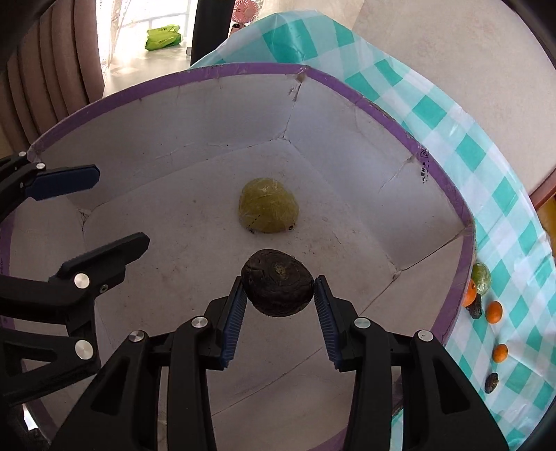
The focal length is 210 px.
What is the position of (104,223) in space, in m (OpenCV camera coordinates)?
(-0.188, -0.007, 0.174)

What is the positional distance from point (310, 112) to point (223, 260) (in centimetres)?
19.8

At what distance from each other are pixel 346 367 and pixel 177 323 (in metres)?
0.144

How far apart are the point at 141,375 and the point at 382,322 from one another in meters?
0.160

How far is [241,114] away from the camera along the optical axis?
0.715ft

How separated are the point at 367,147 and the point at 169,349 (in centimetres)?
23.6

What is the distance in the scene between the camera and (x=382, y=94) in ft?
0.952

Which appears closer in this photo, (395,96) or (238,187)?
(238,187)

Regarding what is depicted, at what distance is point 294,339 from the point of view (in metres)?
0.168

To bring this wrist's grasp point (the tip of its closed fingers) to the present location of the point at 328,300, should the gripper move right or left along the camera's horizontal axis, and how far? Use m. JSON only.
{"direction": "right", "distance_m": 0.022}

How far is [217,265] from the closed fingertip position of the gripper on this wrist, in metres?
0.081

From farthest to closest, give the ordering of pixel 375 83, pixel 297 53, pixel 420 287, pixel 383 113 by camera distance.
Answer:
pixel 375 83 > pixel 297 53 > pixel 383 113 > pixel 420 287

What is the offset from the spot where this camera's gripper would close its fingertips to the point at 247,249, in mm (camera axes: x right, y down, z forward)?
(-31, -18, 71)

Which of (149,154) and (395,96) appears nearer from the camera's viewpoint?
(149,154)

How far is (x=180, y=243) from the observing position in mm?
188

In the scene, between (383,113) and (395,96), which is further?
(395,96)

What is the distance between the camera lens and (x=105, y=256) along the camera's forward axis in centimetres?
7.2

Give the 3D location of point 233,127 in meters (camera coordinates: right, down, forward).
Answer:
(-0.055, -0.122, 0.229)

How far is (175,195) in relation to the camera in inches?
8.30

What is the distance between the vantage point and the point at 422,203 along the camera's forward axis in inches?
6.83

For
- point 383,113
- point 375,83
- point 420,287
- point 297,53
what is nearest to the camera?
point 420,287

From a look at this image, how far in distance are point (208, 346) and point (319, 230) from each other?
17.7 cm

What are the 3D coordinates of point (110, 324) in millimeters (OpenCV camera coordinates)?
(-151, 85, 133)

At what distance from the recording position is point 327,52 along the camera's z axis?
0.207 m

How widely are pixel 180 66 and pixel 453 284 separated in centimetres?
60.4

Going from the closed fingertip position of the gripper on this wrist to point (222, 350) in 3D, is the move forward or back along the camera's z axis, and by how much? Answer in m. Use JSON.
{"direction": "back", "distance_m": 0.062}

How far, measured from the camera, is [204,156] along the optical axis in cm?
23.7
